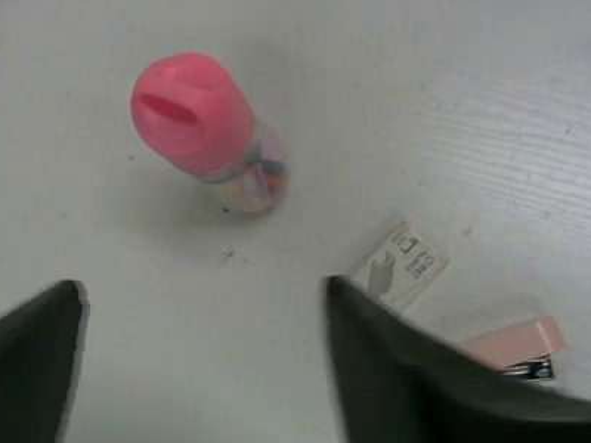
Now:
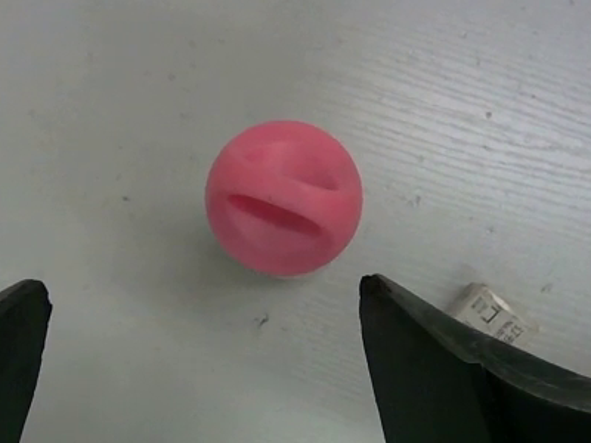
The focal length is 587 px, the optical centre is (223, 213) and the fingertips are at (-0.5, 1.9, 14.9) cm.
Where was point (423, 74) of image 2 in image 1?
[368, 57]
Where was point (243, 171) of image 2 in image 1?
[150, 79]
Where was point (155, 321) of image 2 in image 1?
[148, 253]
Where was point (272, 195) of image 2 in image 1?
[164, 95]
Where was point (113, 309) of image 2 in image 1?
[117, 243]
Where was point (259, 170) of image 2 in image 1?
[160, 78]
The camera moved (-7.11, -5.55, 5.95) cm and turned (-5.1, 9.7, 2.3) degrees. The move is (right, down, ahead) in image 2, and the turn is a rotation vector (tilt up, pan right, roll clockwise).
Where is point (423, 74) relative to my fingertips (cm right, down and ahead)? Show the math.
Same point in image 1: (368, 57)
Lens distortion: small
With the camera's turn undone = (368, 57) rotated by (5.1, -9.7, -2.3) degrees = (261, 1)
Parallax in x = 261 - 423 = -162 px
Pixels from centre = 261 - 223 = 38 px
Depth = (focal length * move right - pixels from centre * move ahead) / parallax = (587 * (-7.11) - 38 * 5.95) / (-162) = (-4173.57 - 226.1) / (-162) = -4399.67 / (-162) = 27.2 cm
Right of the camera = (x - centre x) * depth / focal length = (423 - 223) * 27.2 / 587 = 9.3 cm
Down from the camera = (y - centre y) * depth / focal length = (74 - 213) * 27.2 / 587 = -6.4 cm
From the fingertips = (right, down, depth) - fingertips = (9.3, -6.4, 27.2) - (-0.5, 1.9, 14.9) = (9.8, -8.3, 12.3) cm
Between the fingers? no
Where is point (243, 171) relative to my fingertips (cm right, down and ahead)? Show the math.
Same point in image 1: (150, 79)
Lens distortion: small
With the camera's turn undone = (150, 79) rotated by (5.1, -9.7, -2.3) degrees = (36, 22)
Parallax in x = 36 - 243 = -207 px
Pixels from centre = 36 - 223 = -187 px
Depth = (focal length * move right - pixels from centre * move ahead) / parallax = (587 * (-7.11) - (-187) * 5.95) / (-207) = (-4173.57 - (-1112.65)) / (-207) = -3060.92 / (-207) = 14.8 cm
Right of the camera = (x - centre x) * depth / focal length = (243 - 223) * 14.8 / 587 = 0.5 cm
Down from the camera = (y - centre y) * depth / focal length = (171 - 213) * 14.8 / 587 = -1.1 cm
From the fingertips = (right, down, depth) - fingertips = (0.5, -1.1, 14.8) - (-0.5, 1.9, 14.9) = (1.0, -3.0, -0.1) cm
Between the fingers? no
